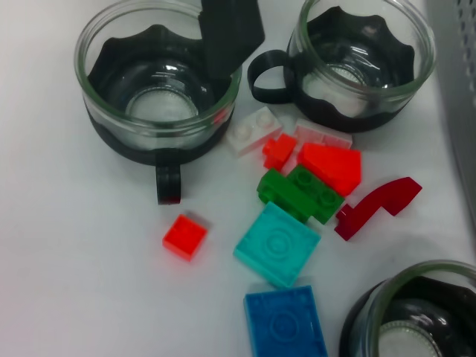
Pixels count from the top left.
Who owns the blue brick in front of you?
I can't tell from the photo who owns the blue brick.

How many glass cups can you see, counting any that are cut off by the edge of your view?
I can see three glass cups.

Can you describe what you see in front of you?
I see a white surface with toy building bricks in red, pink, green, teal and blue scattered across it. Clear glass cups with black holders sit around the bricks. A dark part, probably of my gripper, reaches in from the top, and a grey surface with small holes runs along the right edge.

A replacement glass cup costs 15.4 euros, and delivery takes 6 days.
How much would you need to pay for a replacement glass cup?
15.4 euros.

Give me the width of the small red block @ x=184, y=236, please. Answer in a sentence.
The width across the small red block @ x=184, y=236 works out to 0.6 inches.

